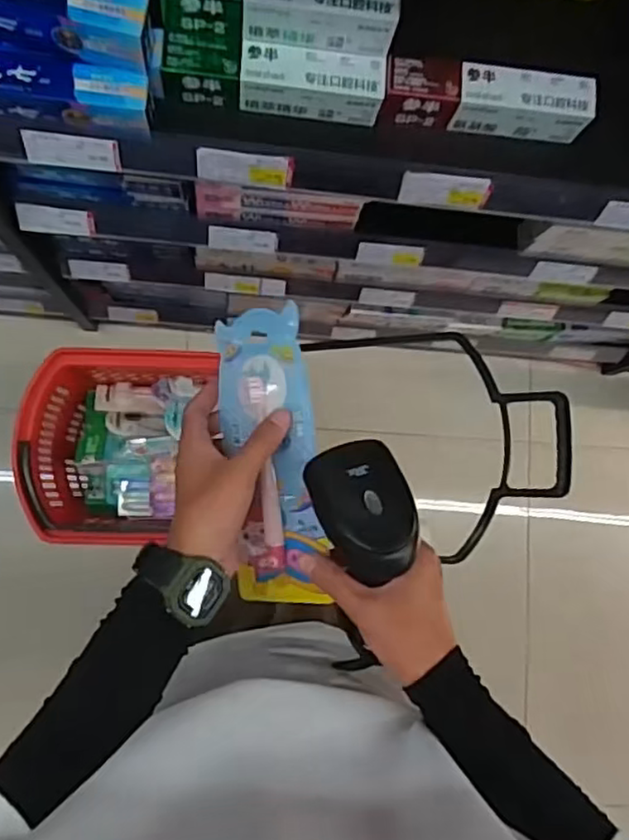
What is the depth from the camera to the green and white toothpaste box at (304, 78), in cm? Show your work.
Edge pixels: (239, 77), (385, 95)
Actual size across the view ≈ 15.2 cm
Size in pixels = sqrt((385 - 239)^2 + (95 - 77)^2) = 147 px
Focal length ≈ 660 px
Depth = focal length * actual size / size in pixels = 660 * 15.2 / 147 = 68.2 cm
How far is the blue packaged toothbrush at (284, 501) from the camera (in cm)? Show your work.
Edge pixels: (253, 309), (288, 604)
Actual size across the view ≈ 22.2 cm
Size in pixels = sqrt((288 - 253)^2 + (604 - 309)^2) = 297 px
Depth = focal length * actual size / size in pixels = 660 * 22.2 / 297 = 49.3 cm
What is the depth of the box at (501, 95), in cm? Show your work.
Edge pixels: (386, 88), (595, 113)
Actual size across the view ≈ 22.4 cm
Size in pixels = sqrt((595 - 386)^2 + (113 - 88)^2) = 210 px
Depth = focal length * actual size / size in pixels = 660 * 22.4 / 210 = 70.4 cm
